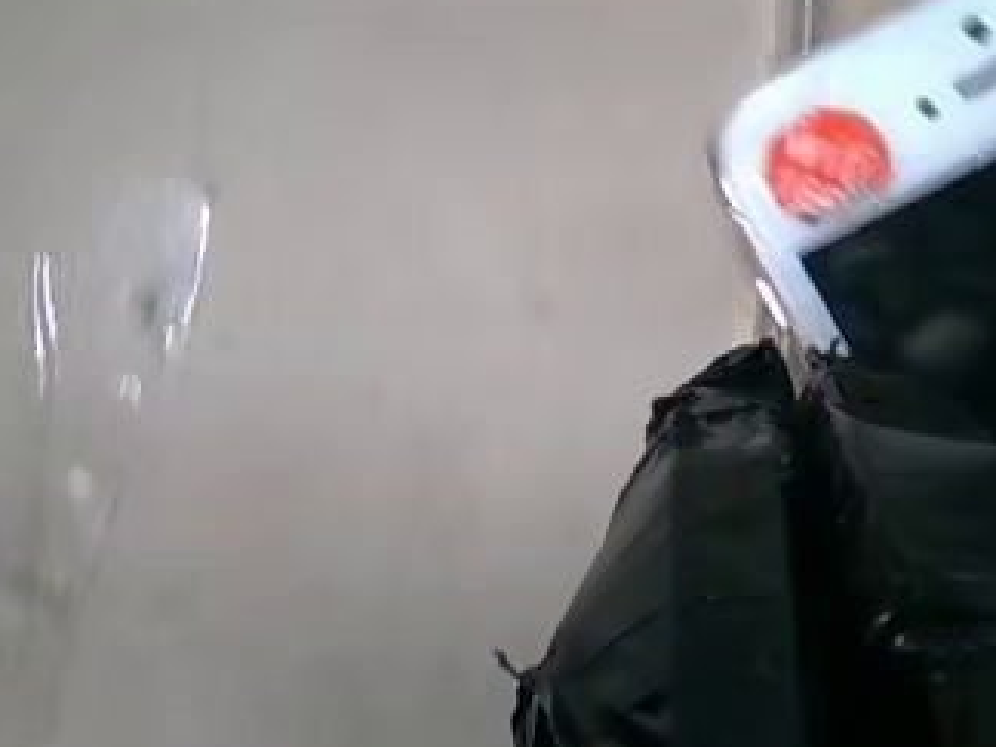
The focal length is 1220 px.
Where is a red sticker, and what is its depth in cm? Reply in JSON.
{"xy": [819, 158], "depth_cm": 11.2}
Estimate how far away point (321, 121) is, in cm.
12.2
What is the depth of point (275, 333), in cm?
11.8
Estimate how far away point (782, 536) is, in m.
0.07
